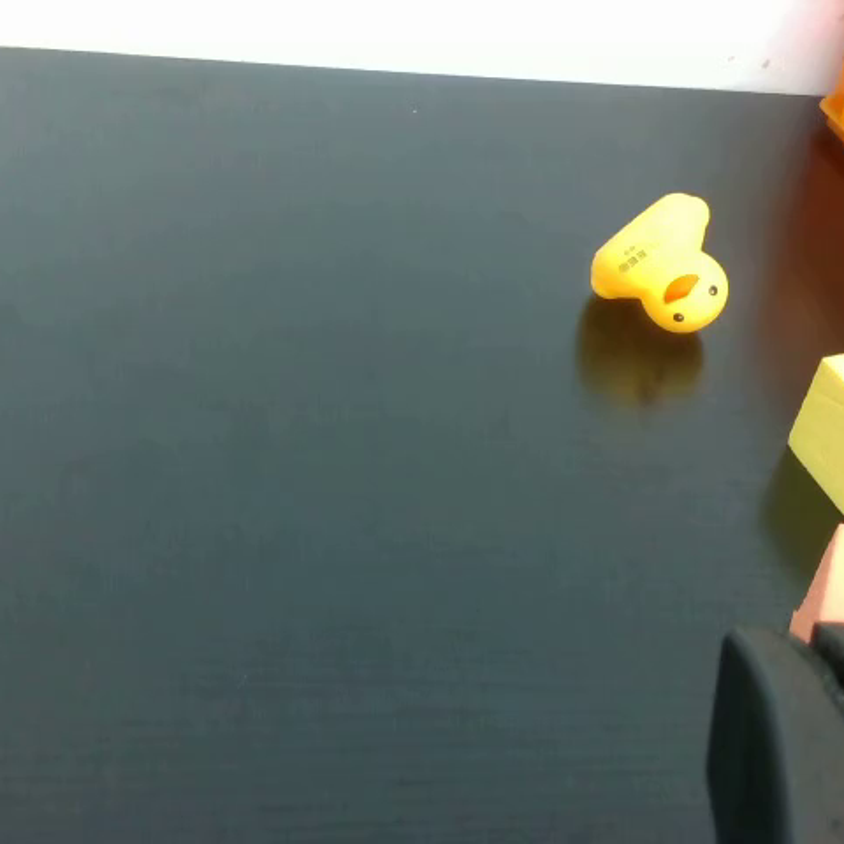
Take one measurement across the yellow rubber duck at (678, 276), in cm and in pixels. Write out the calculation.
Physical size ≈ 4.6 cm
Edge pixels: (628, 225), (717, 315)
Size in pixels = sqrt((717 - 628)^2 + (315 - 225)^2) = 127 px
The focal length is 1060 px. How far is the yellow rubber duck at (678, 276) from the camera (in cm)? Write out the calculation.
Depth = focal length * physical size / size in pixels = 1060 * 4.6 / 127 = 38.4 cm
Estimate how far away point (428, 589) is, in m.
0.292
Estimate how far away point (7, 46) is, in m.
0.558
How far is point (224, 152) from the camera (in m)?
0.488
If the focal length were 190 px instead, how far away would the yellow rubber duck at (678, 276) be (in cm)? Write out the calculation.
Depth = focal length * physical size / size in pixels = 190 * 4.6 / 127 = 6.9 cm
